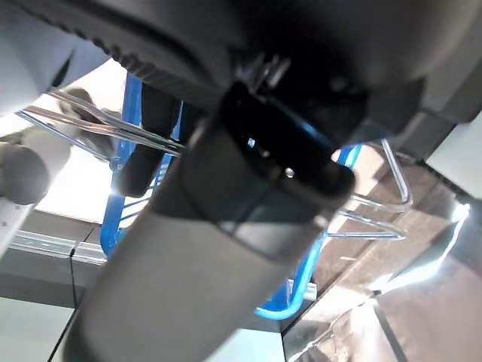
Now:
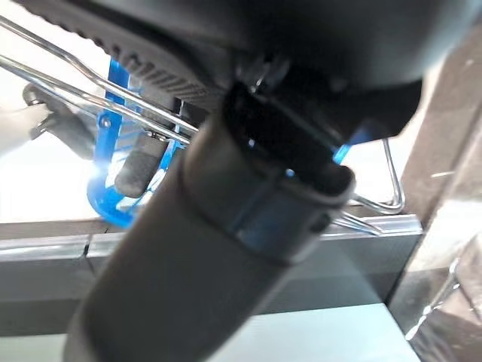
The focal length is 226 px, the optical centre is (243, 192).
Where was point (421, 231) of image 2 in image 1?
[314, 299]
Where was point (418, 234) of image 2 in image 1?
[312, 300]
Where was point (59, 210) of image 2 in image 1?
[54, 209]
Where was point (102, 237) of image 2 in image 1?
[86, 245]
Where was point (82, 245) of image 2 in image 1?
[69, 248]
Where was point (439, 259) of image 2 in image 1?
[324, 317]
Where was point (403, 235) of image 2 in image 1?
[304, 297]
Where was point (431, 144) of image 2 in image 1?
[341, 244]
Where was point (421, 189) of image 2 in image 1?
[326, 269]
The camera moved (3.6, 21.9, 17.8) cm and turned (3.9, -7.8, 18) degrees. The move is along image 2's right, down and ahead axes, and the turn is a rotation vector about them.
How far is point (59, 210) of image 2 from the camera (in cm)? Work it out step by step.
Same point in image 1: (54, 209)
Lens distortion: small
With the camera's turn undone = (54, 209) rotated by (-3.9, 7.8, -18) degrees = (114, 271)
Disparity in y = 271 - 210 = 61 px
Pixels from centre = 271 - 192 = 79 px
Depth = (focal length × move down - pixels from centre × move ahead) / disparity = (226 × 21.9 - 79 × 17.8) / 61 = (4949.4 - 1406.2) / 61 = 3543.2 / 61 = 58.1 cm
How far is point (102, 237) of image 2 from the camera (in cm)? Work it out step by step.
Same point in image 1: (86, 245)
Lens distortion: small
With the camera's turn undone = (86, 245) rotated by (-3.9, 7.8, -18) degrees = (149, 296)
Disparity in y = 296 - 237 = 59 px
Pixels from centre = 296 - 192 = 104 px
Depth = (focal length × move down - pixels from centre × move ahead) / disparity = (226 × 21.9 - 104 × 17.8) / 59 = (4949.4 - 1851.2) / 59 = 3098.2 / 59 = 52.5 cm
